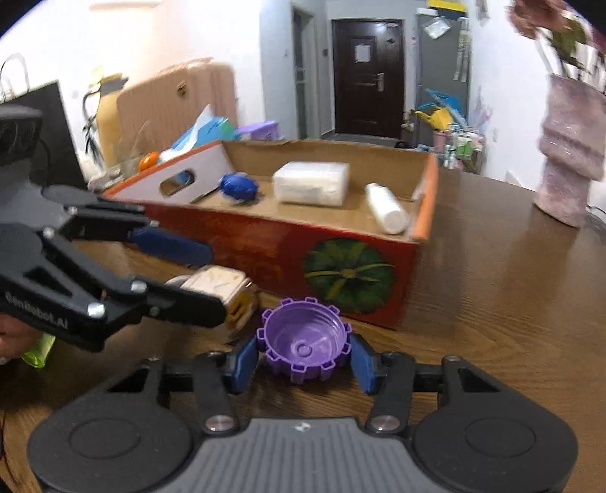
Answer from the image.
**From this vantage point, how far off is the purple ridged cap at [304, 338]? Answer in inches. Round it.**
Seen from the camera, the purple ridged cap at [304, 338] lies at a depth of 6 inches.

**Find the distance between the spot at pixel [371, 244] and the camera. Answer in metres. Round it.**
The distance between the lens and the spot at pixel [371, 244] is 0.15 metres.

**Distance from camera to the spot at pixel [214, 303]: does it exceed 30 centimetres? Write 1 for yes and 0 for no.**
0

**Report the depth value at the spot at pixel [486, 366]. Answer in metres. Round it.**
The spot at pixel [486, 366] appears at a camera distance of 0.15 metres.

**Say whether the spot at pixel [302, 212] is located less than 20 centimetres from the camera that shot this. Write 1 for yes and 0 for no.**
0

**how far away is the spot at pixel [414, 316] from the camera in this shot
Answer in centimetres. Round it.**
The camera is separated from the spot at pixel [414, 316] by 19 centimetres.

